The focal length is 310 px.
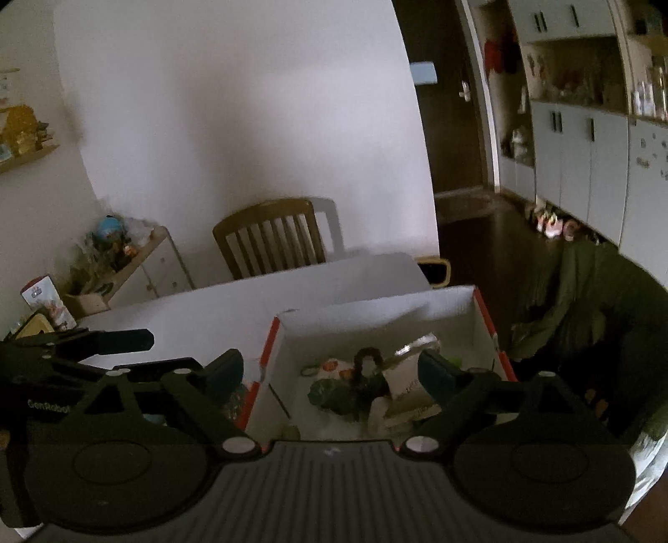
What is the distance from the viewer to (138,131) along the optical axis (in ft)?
3.665

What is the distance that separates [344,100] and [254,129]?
0.394 m

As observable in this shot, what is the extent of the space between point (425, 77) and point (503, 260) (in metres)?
1.765

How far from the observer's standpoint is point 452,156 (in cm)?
268.9

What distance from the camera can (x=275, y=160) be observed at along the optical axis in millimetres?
1250

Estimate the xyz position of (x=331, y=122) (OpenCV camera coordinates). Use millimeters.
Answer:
(-1, -647, 1173)

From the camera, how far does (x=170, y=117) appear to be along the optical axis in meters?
1.104

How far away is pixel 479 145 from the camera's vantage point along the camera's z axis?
2.633m

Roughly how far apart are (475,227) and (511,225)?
309 millimetres

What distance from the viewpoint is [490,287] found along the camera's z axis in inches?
65.26

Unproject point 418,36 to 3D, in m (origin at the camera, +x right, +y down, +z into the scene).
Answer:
(0.783, -2.182, 2.106)

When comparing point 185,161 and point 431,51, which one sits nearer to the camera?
point 185,161

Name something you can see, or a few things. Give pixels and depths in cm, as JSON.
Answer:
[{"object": "box", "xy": [376, 318], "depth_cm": 41.5}, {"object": "wooden chair", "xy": [272, 242], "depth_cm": 135.3}, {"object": "dark green jacket", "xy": [585, 301], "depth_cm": 48.9}]

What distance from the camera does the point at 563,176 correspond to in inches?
64.49

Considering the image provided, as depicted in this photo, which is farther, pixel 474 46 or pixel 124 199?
pixel 474 46

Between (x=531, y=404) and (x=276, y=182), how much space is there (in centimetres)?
134.9

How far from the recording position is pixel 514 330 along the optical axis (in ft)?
2.479

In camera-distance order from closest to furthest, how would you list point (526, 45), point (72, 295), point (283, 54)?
point (72, 295)
point (283, 54)
point (526, 45)
